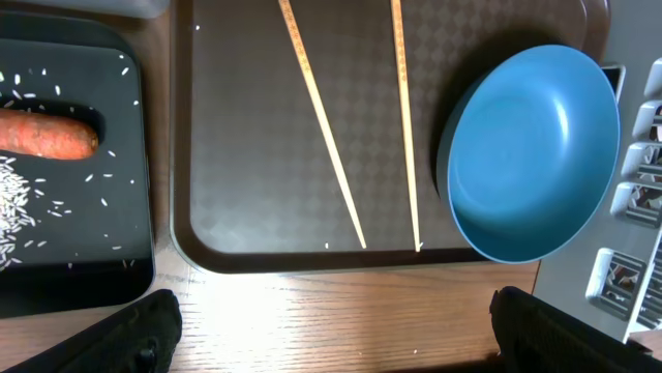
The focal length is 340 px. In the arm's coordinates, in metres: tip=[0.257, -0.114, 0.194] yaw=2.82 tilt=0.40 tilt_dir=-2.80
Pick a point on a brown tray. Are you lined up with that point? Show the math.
Brown tray: pixel (259, 210)
Going straight down, the gripper lands at: (256, 178)
Error right in the picture ≈ 0.002 m
Error up in the picture ≈ -0.028 m
Picture right, in the arm's axes = (cos(yaw), sin(yaw)) = (cos(2.82), sin(2.82)) = (-0.949, 0.316)
Picture up, in the arm's axes = (-sin(yaw), cos(yaw)) = (-0.316, -0.949)
Move = error right × picture right + error up × picture up = 0.002 × (-0.949, 0.316) + (-0.028) × (-0.316, -0.949) = (0.007, 0.027) m
New position = tip + move = (0.257, -0.114) + (0.007, 0.027) = (0.264, -0.087) m
Length of the move = √(0.007² + 0.027²) = 0.028 m
Lined up (within 0.02 m)? 0.028 ≥ 0.02, so no
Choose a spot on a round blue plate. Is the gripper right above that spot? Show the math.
Round blue plate: pixel (532, 161)
Going straight down, the gripper lands at: (256, 178)
Error right in the picture ≈ 0.292 m
Error up in the picture ≈ 0.007 m
Picture right, in the arm's axes = (cos(yaw), sin(yaw)) = (cos(2.82), sin(2.82)) = (-0.949, 0.316)
Picture up, in the arm's axes = (-sin(yaw), cos(yaw)) = (-0.316, -0.949)
Move = error right × picture right + error up × picture up = 0.292 × (-0.949, 0.316) + 0.007 × (-0.316, -0.949) = (-0.279, 0.086) m
New position = tip + move = (0.257, -0.114) + (-0.279, 0.086) = (-0.022, -0.028) m
Length of the move = √((-0.279)² + 0.086²) = 0.292 m
Lined up (within 0.02 m)? 0.292 ≥ 0.02, so no
